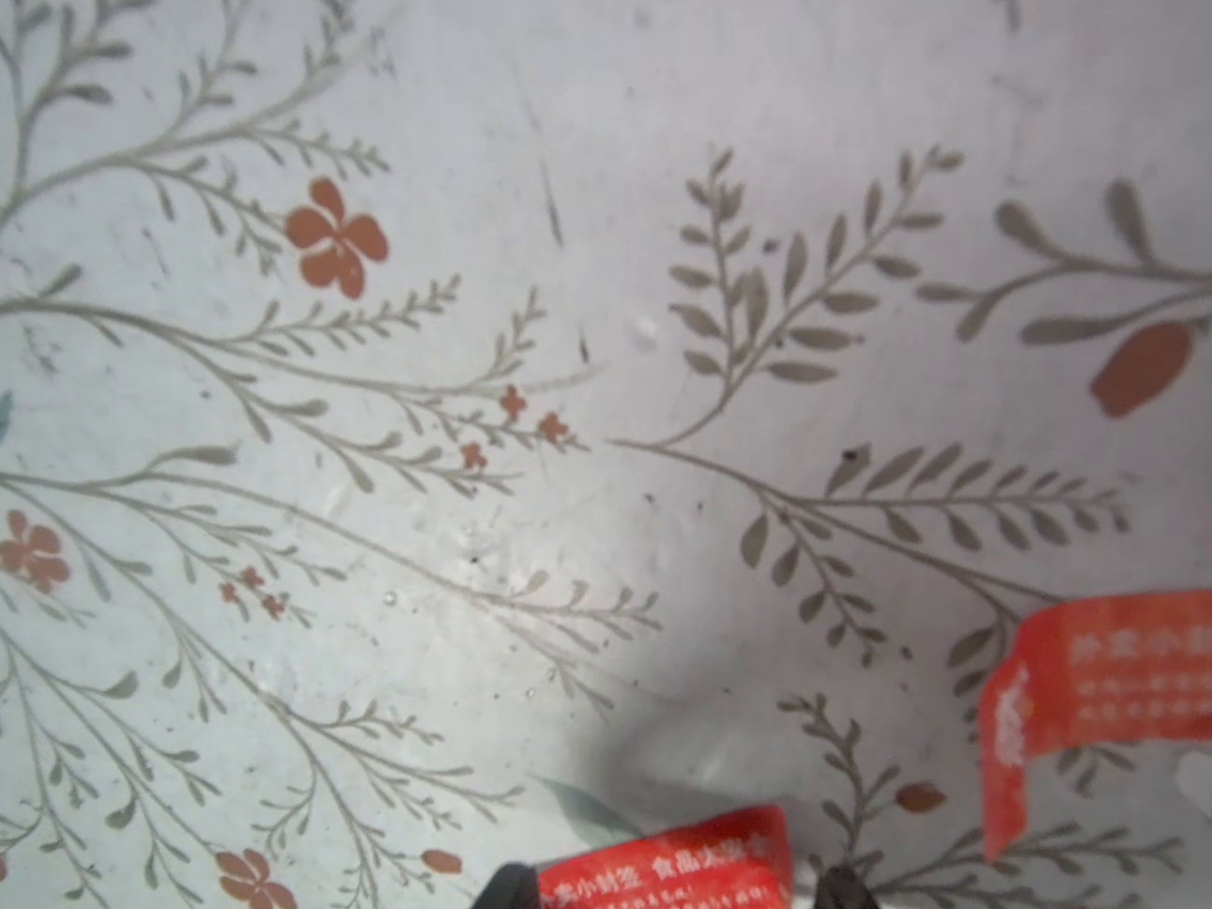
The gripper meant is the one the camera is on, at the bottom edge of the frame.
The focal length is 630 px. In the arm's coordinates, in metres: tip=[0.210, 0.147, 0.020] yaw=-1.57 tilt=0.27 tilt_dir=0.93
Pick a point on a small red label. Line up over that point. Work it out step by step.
Small red label: at (658, 898)
Spot straight below the gripper: (694, 847)
Gap right in the picture ≈ -0.007 m
Gap up in the picture ≈ -0.011 m
Picture right, in the arm's axes = (cos(yaw), sin(yaw)) = (cos(-1.57), sin(-1.57)) = (0.001, -1.000)
Picture up, in the arm's axes = (-sin(yaw), cos(yaw)) = (1.000, 0.001)
Move = gap right × picture right + gap up × picture up = -0.007 × (0.001, -1.000) + (-0.011) × (1.000, 0.001) = (-0.011, 0.007) m
Goal = tip + move = (0.210, 0.147) + (-0.011, 0.007) = (0.199, 0.154) m
Distance to move = √((-0.011)² + 0.007²) = 0.013 m
Already lined up (within 0.02 m)? 0.013 < 0.02, so yes
